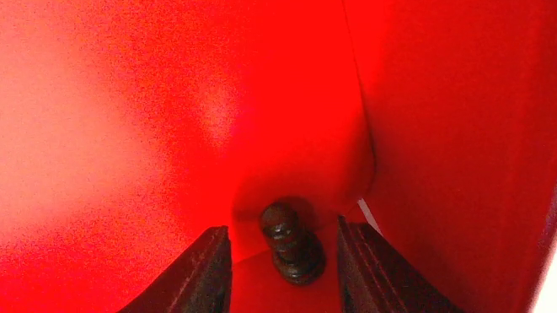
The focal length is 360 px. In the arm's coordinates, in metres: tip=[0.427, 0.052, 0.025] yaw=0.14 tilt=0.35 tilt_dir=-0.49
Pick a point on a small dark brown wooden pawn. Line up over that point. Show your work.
Small dark brown wooden pawn: pixel (294, 243)
Spot straight below the gripper: (287, 229)
Error right in the image ≈ 0.002 m
Error up in the image ≈ -0.004 m
Image right, in the arm's axes = (cos(yaw), sin(yaw)) = (cos(0.14), sin(0.14)) = (0.990, 0.140)
Image up, in the arm's axes = (-sin(yaw), cos(yaw)) = (-0.140, 0.990)
Move = error right * image right + error up * image up = 0.002 * (0.990, 0.140) + (-0.004) * (-0.140, 0.990) = (0.003, -0.004) m
New position = tip + move = (0.427, 0.052) + (0.003, -0.004) = (0.430, 0.048) m
Length of the move = sqrt(0.003^2 + (-0.004)^2) = 0.005 m
Already lined up (within 0.02 m)? 0.005 < 0.02, so yes
